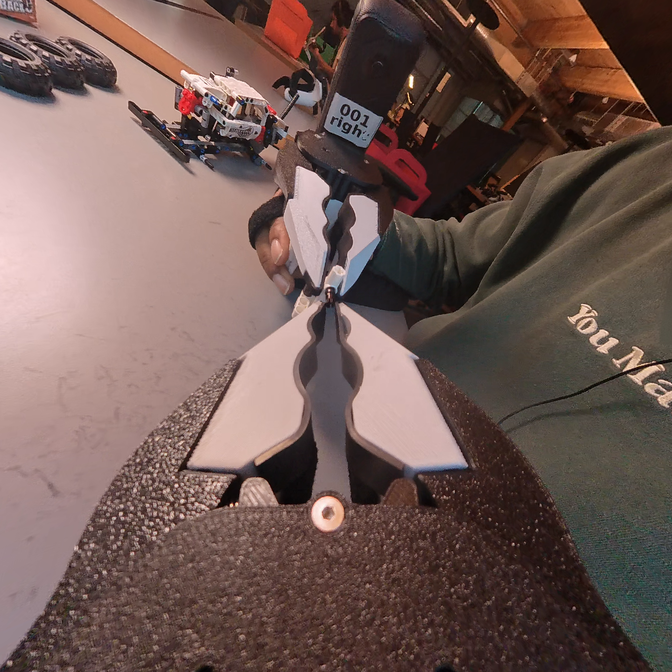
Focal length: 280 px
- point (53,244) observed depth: 19.1 centimeters
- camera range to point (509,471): 6.4 centimeters
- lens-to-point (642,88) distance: 324.4 centimeters
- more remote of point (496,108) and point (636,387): point (496,108)
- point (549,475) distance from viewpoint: 17.7 centimeters
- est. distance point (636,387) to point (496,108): 677.3 centimeters
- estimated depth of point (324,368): 25.6 centimeters
